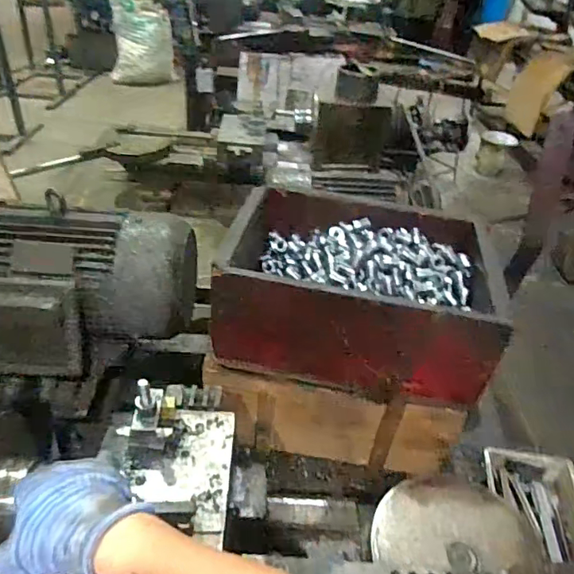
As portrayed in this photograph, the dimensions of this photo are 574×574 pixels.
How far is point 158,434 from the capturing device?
1.731 feet

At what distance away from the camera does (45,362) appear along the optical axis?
0.668 metres

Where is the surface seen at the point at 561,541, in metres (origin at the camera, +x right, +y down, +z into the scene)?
(0.371, 0.343, 0.679)

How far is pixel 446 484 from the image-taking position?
1.953ft

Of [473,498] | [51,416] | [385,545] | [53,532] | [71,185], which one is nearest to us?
[53,532]

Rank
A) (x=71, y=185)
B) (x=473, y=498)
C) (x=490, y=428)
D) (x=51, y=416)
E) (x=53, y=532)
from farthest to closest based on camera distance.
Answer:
(x=71, y=185) > (x=490, y=428) > (x=51, y=416) > (x=473, y=498) > (x=53, y=532)

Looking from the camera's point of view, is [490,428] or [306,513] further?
[490,428]

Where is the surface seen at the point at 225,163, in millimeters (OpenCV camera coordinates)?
(-151, -304, 1236)

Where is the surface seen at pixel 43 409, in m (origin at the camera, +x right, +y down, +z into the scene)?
(-0.340, 0.170, 0.702)

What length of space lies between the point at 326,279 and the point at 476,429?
1.330 feet

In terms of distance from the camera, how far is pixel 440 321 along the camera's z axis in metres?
0.568

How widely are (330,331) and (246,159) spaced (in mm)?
672

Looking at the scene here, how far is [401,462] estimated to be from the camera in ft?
2.479

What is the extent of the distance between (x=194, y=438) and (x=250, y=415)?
16.1 cm

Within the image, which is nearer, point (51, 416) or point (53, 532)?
point (53, 532)

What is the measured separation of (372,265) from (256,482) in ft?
1.033

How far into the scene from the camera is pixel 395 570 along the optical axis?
0.499m

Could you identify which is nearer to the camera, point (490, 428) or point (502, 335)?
point (502, 335)

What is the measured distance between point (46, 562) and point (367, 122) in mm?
1188

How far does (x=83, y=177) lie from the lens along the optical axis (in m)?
1.539

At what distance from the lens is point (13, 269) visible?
2.174 ft

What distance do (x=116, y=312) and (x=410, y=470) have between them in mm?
486

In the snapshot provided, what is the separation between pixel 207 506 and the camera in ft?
1.619
